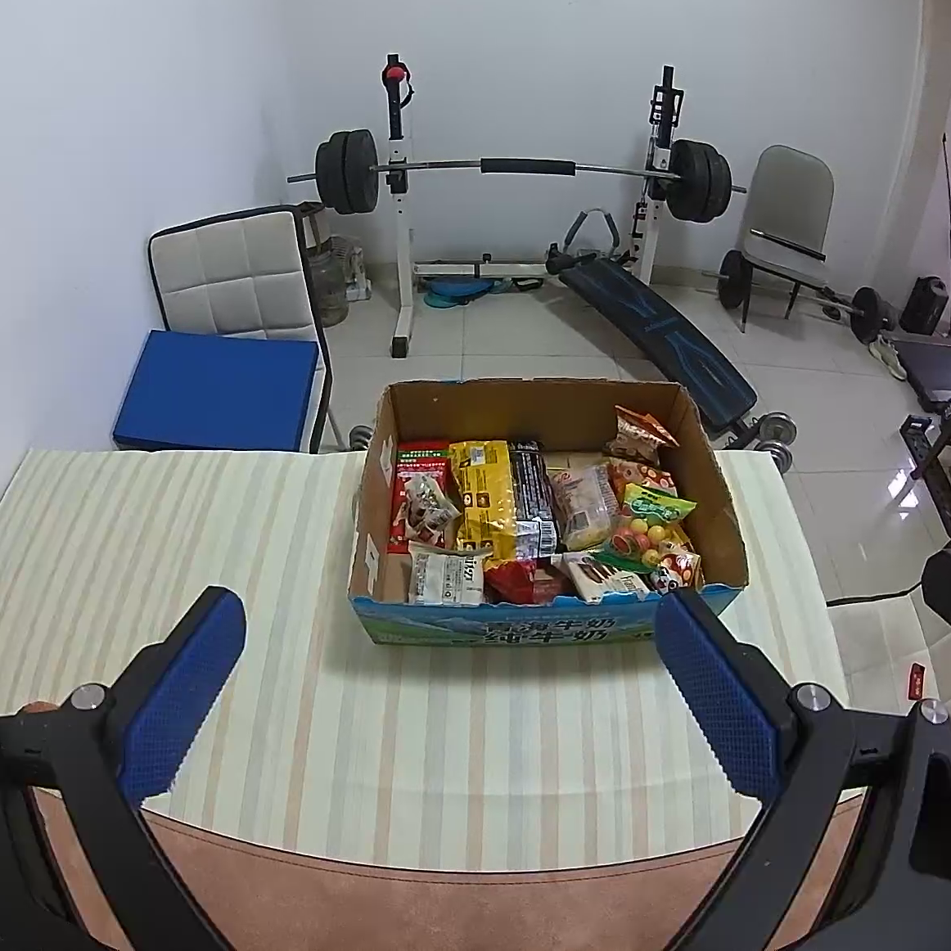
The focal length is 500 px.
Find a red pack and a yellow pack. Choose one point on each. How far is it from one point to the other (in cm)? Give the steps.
Red pack: pixel (418, 457), depth ≈ 56.7 cm
Yellow pack: pixel (482, 465), depth ≈ 53.0 cm
Gap across the image ≈ 7.0 cm
Depth gap = 56.7 − 53.0 = 3.7 cm
Distance = √(gap across the image² + depth gap²) = √(7.0² + 3.7²) = 7.9 cm
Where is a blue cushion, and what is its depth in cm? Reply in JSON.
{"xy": [200, 391], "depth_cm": 97.6}
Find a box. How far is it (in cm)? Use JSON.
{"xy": [568, 416], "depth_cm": 54.7}
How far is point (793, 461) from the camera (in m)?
1.44
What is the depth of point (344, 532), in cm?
53.9
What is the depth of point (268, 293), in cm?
106.5
